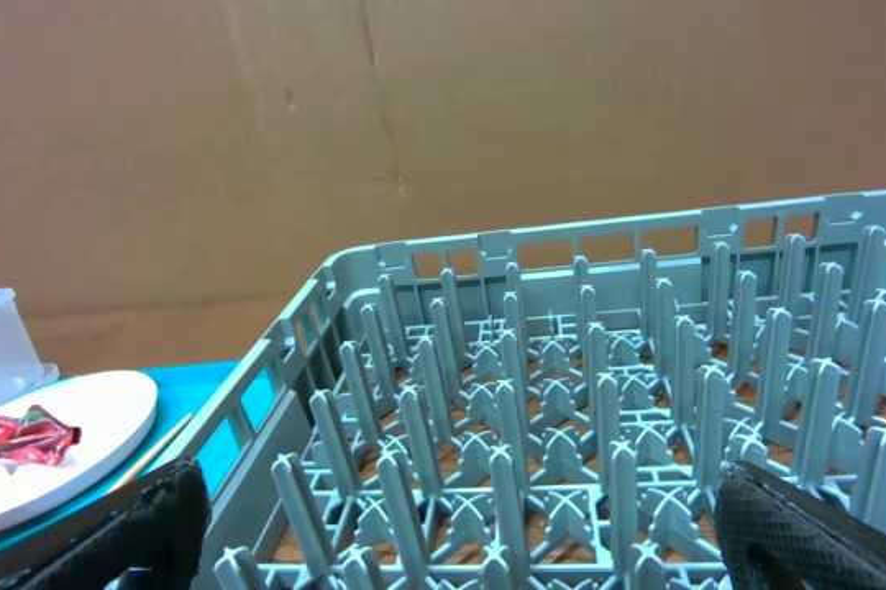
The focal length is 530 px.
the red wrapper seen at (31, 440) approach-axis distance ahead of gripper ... 22.8 centimeters
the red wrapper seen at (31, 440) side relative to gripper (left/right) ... left
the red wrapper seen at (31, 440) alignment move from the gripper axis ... 31.1 centimeters left / 18.5 centimeters down
